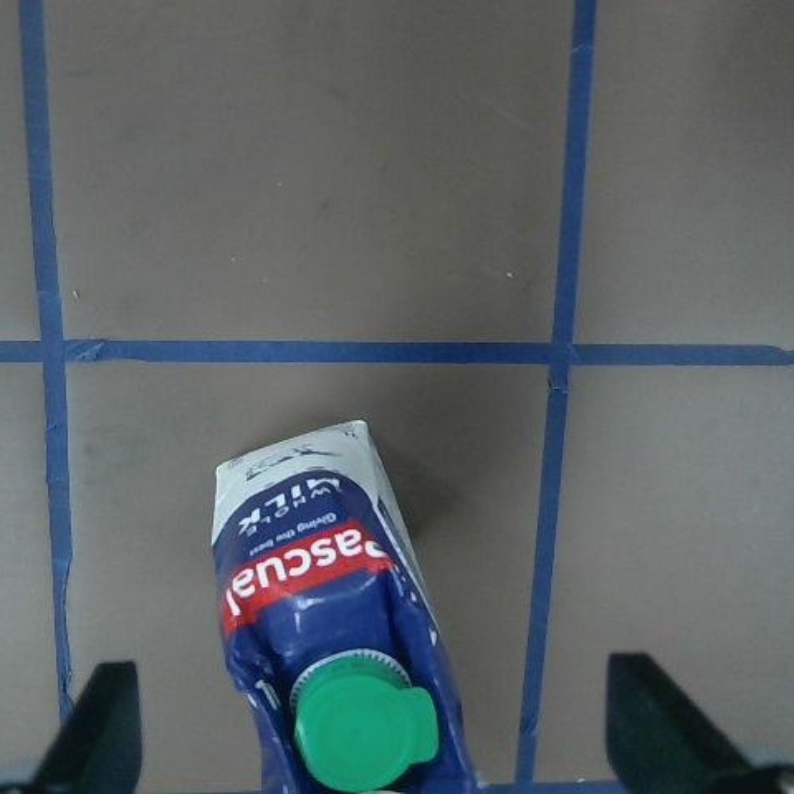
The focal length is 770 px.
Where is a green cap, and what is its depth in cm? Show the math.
Position in the image: (358, 728)
Edge pixels: (295, 725), (435, 725)
Apparent span = 435 - 295 = 140 px
Real span: about 3.4 cm
Distance from the camera = focal length * real span / apparent span = 770 * 3.4 / 140 = 18.7 cm
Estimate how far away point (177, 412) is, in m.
0.361
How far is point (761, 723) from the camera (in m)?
0.417
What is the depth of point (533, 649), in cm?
39.9
